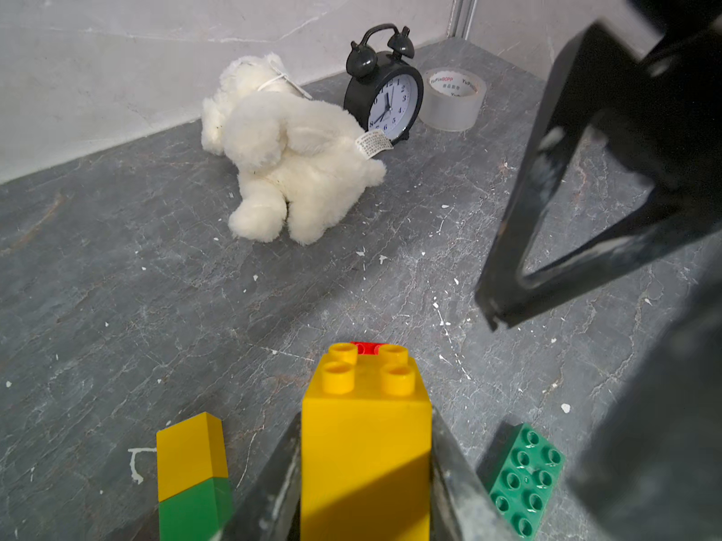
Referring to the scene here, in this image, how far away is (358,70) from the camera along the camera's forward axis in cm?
34.1

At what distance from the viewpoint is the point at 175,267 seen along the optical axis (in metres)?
0.314

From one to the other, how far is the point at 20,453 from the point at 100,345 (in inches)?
3.07

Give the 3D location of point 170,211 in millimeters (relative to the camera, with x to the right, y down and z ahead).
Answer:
(-221, -65, 353)

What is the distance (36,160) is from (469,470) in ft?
1.924

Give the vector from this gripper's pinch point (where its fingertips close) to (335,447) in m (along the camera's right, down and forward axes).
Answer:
(-0.008, -0.005, -0.019)

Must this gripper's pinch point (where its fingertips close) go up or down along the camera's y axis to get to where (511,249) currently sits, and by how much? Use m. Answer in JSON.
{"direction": "up", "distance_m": 0.053}

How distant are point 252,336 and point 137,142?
0.342 m

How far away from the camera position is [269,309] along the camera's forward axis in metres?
0.292

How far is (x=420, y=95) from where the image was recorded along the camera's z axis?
0.395m

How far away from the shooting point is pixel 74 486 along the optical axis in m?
0.219

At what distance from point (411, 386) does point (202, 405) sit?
226 mm

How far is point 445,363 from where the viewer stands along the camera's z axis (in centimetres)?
27.0

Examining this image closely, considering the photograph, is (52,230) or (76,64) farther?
(76,64)

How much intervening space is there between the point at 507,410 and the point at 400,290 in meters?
0.132

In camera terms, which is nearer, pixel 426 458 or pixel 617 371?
pixel 426 458

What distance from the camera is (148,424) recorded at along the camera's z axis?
0.239 meters

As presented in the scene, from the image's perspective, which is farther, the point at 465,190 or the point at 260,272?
the point at 465,190

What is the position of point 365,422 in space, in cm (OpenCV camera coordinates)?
(0.1, 3.6, 7.9)

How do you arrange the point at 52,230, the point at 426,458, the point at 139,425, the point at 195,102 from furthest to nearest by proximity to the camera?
the point at 195,102
the point at 52,230
the point at 139,425
the point at 426,458

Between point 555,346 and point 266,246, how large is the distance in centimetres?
30.2

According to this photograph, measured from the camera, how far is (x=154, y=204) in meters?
0.359

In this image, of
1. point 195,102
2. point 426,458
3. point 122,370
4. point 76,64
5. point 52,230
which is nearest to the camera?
point 426,458

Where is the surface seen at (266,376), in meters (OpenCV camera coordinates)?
(-0.079, 0.083, 0.260)

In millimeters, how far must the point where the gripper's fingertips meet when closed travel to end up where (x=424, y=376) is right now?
179

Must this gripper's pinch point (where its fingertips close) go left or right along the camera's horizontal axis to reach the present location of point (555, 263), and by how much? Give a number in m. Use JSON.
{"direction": "right", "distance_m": 0.061}

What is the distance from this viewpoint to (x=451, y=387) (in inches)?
10.21
